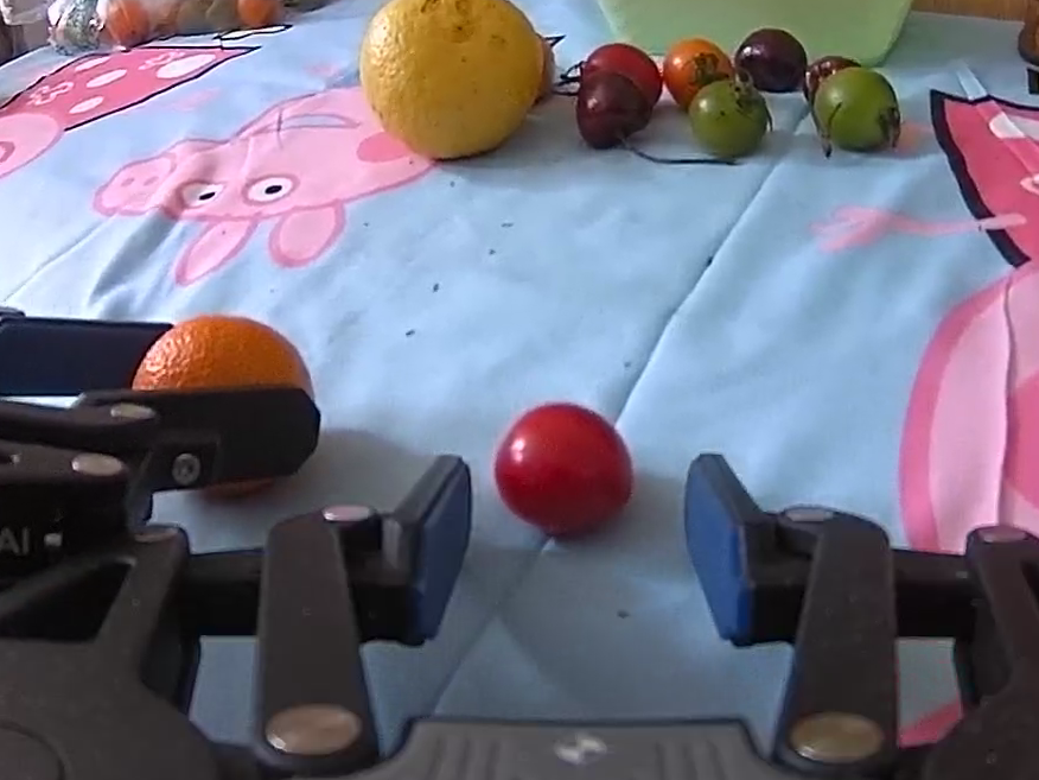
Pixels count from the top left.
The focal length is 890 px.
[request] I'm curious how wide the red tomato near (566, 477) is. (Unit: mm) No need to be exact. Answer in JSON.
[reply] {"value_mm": 23}
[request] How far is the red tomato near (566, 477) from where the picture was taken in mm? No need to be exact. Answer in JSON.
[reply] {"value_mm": 149}
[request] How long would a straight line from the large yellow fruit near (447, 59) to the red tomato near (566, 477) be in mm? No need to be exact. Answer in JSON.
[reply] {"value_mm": 184}
